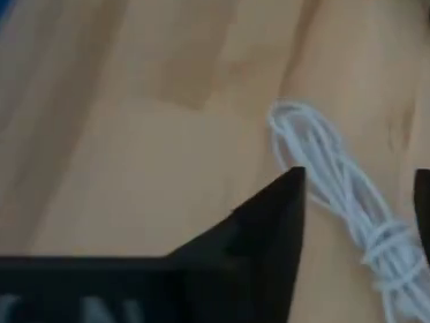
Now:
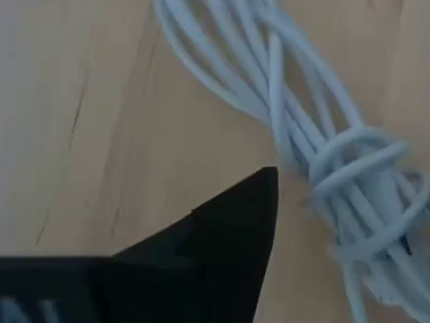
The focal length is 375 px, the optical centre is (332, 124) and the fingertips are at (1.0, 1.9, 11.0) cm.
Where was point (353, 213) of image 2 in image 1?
[389, 265]
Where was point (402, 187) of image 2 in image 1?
[415, 251]
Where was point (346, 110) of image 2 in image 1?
[387, 213]
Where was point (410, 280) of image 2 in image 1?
[421, 300]
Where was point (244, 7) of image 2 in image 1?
[331, 154]
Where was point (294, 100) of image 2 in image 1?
[361, 208]
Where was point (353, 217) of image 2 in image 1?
[389, 267]
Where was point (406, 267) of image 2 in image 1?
[418, 293]
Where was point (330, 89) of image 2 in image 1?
[376, 200]
